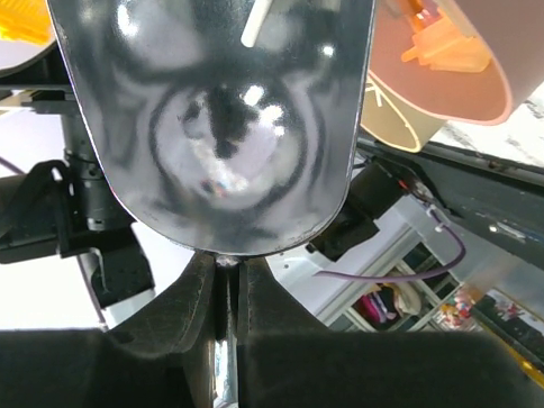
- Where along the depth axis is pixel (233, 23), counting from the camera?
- 7.8 centimeters
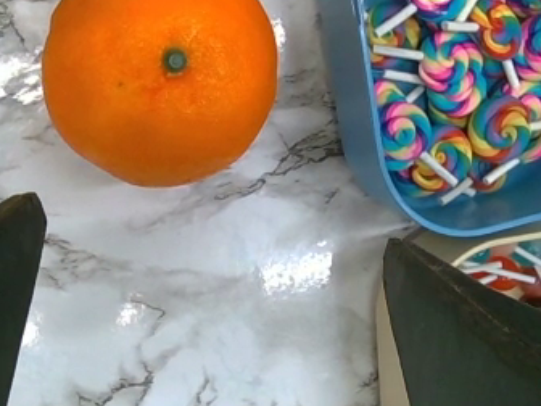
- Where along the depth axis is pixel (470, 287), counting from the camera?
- 11.1 centimeters
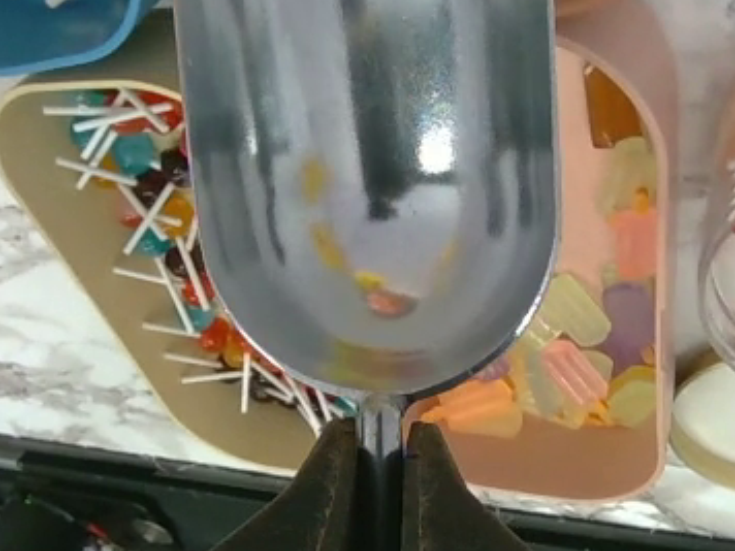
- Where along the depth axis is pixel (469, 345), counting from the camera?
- 11.2 centimeters
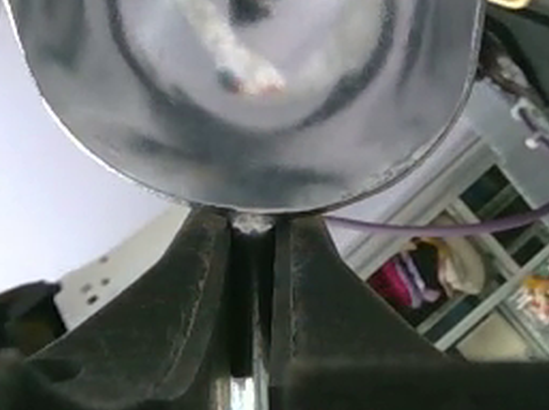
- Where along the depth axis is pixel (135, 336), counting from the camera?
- 8.5 centimeters
